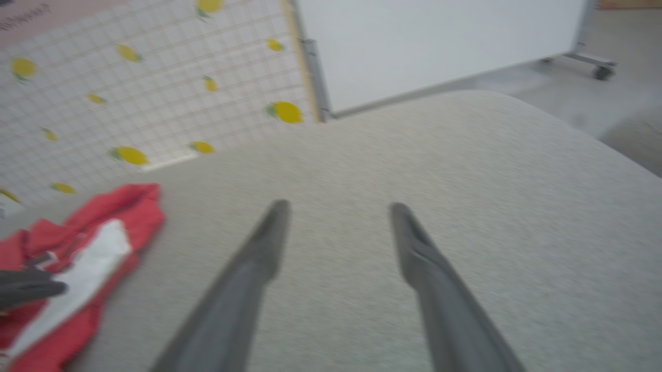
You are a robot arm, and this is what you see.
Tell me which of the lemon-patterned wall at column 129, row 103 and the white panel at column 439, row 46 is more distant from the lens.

the white panel

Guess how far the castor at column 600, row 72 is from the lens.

39.9 in

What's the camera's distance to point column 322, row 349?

6.5 in

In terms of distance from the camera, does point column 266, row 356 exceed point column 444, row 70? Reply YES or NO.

NO

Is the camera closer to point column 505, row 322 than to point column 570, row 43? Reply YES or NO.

YES

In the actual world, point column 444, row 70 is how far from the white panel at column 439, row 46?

4.0 in

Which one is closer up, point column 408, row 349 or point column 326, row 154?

point column 408, row 349

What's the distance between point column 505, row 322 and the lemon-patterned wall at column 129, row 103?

41.0 in

